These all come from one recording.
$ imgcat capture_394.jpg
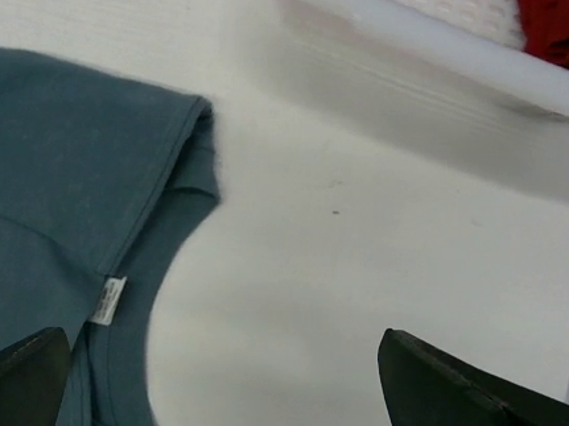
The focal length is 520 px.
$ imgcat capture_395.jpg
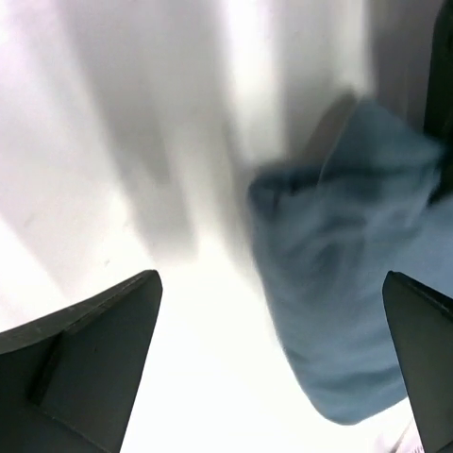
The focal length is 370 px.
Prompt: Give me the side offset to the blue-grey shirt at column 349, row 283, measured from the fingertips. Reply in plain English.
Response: Centering the tool tip on the blue-grey shirt at column 349, row 283 calls for a sideways translation of 42 mm right.

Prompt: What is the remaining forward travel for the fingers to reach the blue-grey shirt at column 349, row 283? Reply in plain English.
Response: The forward offset of the blue-grey shirt at column 349, row 283 from the gripper's fingertips along the gripper's axis is 25 mm.

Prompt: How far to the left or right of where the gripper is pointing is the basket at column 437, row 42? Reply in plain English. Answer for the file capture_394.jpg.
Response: The lateral shift required before the jaws line up with the basket at column 437, row 42 is 85 mm right.

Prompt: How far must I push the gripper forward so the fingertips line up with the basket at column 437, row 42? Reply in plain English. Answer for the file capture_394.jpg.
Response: Along where the gripper points, the separation between its tips and the basket at column 437, row 42 is 120 mm.

